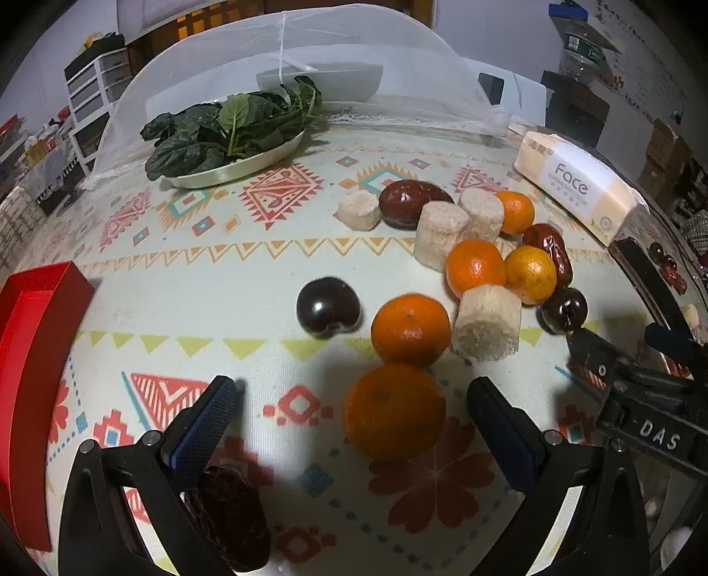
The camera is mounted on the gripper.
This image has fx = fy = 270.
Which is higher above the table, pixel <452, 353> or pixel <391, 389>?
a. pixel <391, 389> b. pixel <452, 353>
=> a.
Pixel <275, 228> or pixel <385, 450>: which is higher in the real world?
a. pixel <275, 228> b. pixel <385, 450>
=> b.
